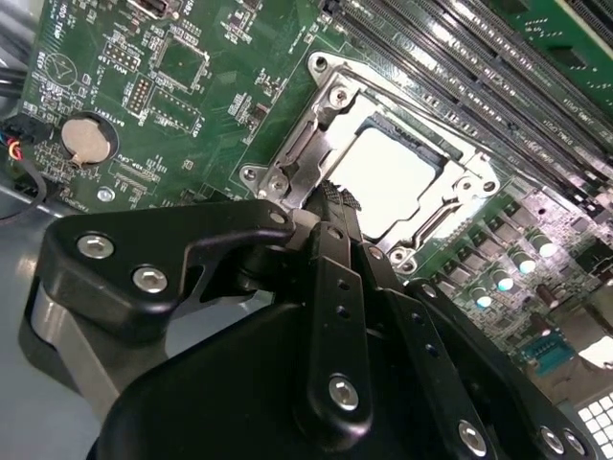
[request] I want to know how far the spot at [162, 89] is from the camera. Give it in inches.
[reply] 6.0 in
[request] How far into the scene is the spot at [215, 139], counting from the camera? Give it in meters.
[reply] 0.164 m
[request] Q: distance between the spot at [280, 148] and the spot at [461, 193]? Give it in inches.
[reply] 3.3 in
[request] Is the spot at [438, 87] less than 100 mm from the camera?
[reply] No
